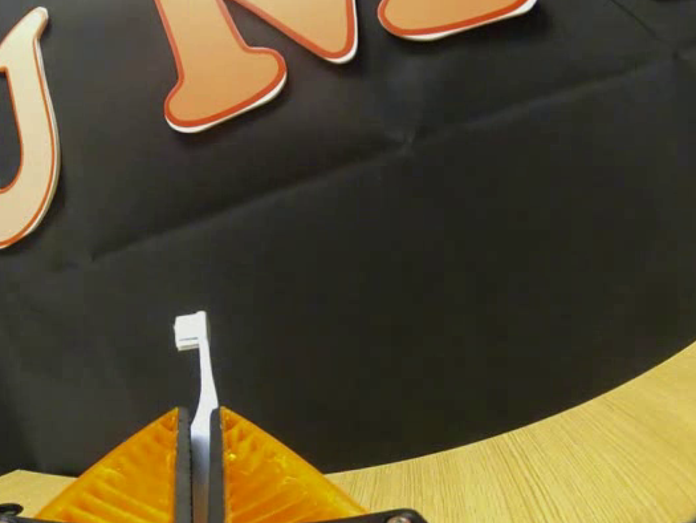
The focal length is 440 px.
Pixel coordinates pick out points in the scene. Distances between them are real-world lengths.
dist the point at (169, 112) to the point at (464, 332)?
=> They're about 326 mm apart.
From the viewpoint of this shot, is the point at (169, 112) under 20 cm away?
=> no
